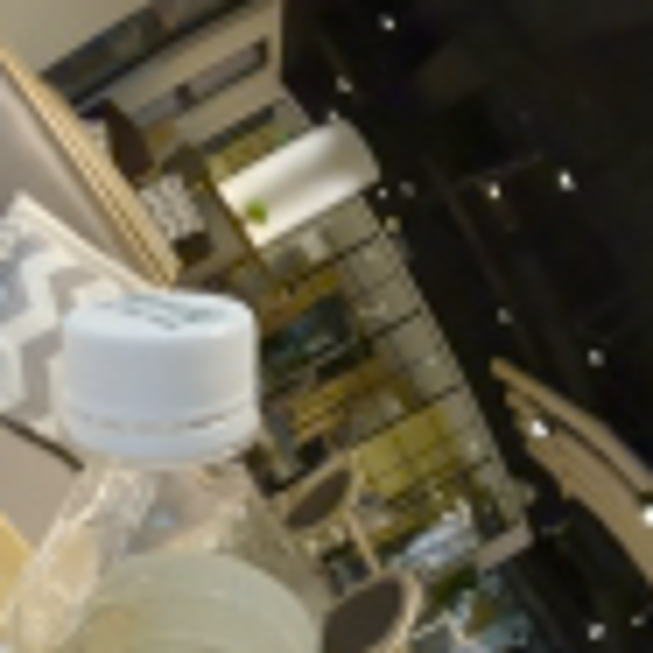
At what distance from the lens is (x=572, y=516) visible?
5.573 m

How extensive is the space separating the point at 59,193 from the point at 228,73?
15.401 ft

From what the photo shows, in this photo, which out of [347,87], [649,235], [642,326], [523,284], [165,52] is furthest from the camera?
[347,87]

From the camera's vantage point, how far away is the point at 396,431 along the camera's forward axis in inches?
261.41

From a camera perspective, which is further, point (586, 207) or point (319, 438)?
point (319, 438)

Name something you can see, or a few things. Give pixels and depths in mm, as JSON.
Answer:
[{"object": "bottle", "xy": [165, 635], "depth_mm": 76}]

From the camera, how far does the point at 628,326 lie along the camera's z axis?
3589mm

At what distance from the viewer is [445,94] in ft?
13.756

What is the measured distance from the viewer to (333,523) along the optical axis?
2.749m

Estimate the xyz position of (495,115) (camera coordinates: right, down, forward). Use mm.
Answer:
(1166, -1427, 3791)

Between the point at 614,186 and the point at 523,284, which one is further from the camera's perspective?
the point at 523,284

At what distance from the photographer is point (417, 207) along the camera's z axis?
234.64 inches

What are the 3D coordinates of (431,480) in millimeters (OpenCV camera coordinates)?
(1227, 1665, 6716)

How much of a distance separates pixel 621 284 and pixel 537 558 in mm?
3881

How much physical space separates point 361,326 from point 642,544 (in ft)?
11.973

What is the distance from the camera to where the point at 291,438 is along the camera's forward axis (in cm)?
649.3

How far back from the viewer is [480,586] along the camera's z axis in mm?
6025

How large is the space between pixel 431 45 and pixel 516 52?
907 mm
